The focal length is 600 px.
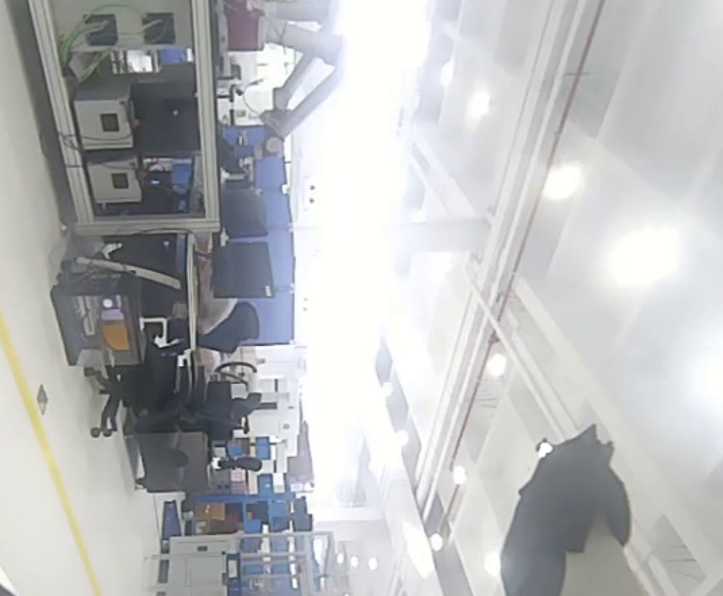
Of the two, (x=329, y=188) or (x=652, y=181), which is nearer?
(x=652, y=181)

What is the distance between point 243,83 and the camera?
3622mm

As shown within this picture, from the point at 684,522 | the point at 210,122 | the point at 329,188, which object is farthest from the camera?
the point at 329,188

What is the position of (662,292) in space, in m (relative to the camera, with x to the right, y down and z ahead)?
(2.396, 0.078, 5.707)

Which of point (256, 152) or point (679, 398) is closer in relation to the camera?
point (256, 152)

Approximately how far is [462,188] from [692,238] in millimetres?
2730

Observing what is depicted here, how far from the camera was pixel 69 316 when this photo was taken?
302.2cm

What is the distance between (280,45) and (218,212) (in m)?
0.956

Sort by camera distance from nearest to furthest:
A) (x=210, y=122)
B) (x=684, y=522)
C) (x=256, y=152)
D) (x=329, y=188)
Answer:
(x=210, y=122)
(x=256, y=152)
(x=684, y=522)
(x=329, y=188)

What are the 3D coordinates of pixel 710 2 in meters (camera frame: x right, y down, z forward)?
(2.359, -1.958, 5.461)

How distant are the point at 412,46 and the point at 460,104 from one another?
812 millimetres

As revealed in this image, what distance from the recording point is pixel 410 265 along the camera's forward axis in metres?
7.780

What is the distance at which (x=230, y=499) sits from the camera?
5888 millimetres

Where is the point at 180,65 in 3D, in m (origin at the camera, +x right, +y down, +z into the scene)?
(-1.045, -1.226, 3.546)

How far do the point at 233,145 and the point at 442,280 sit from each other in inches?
175.23

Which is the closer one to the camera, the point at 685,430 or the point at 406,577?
the point at 685,430

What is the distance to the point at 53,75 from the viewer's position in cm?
292.5

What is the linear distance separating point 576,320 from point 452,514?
3.005m

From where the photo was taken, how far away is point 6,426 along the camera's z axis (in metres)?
2.199

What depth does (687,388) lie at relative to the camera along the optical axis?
5.459 meters

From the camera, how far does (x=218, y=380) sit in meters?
4.411

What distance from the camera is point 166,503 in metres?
5.786

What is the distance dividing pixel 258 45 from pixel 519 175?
13.642ft
